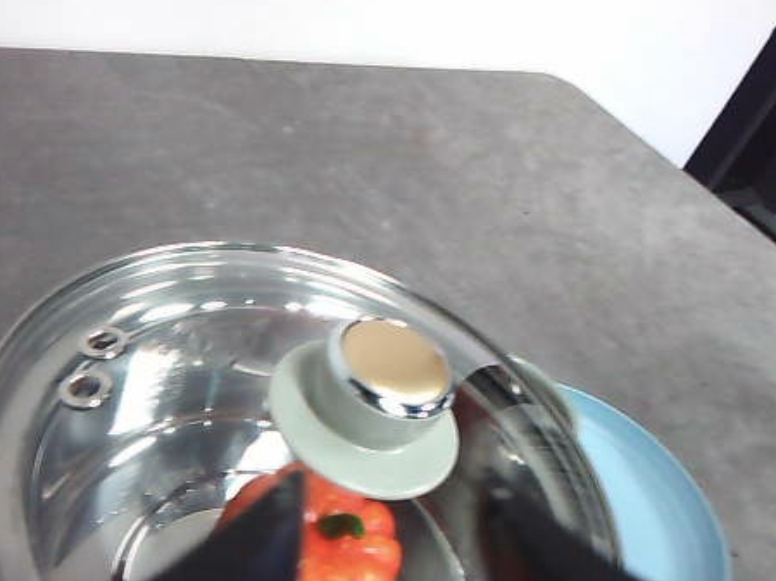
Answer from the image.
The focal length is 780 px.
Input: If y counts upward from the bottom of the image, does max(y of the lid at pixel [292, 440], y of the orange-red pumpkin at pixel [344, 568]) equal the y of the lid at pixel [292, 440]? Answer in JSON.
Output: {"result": "yes"}
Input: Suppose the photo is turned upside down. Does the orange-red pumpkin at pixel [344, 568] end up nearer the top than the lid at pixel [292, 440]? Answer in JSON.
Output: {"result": "yes"}
